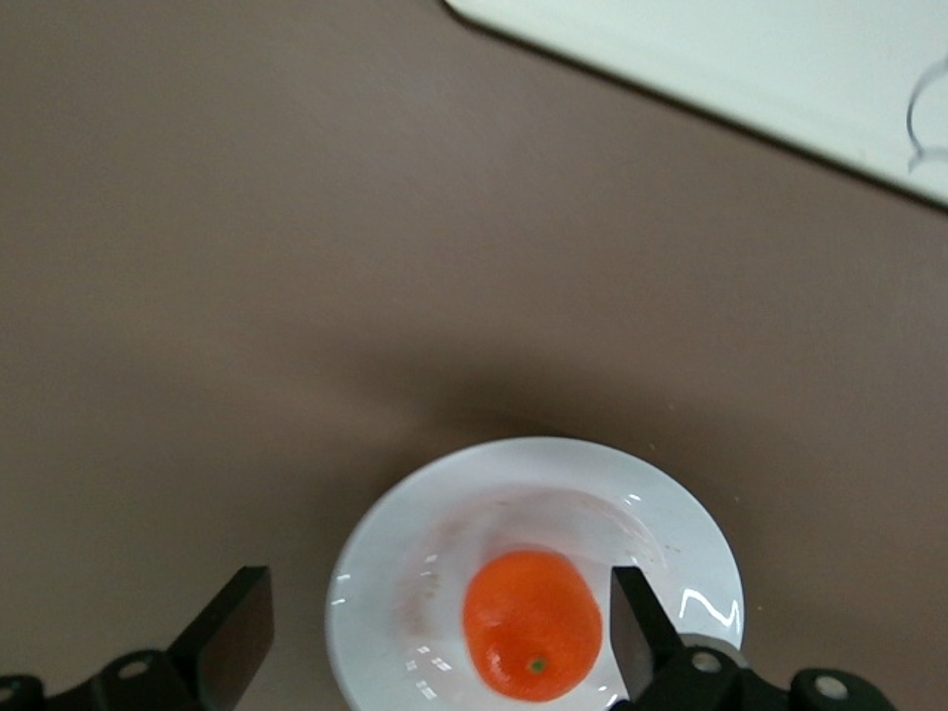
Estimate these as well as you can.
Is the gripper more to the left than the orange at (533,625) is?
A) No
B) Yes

B

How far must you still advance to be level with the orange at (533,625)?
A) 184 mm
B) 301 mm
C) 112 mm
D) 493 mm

C

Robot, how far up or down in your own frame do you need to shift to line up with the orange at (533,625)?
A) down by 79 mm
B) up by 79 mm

A

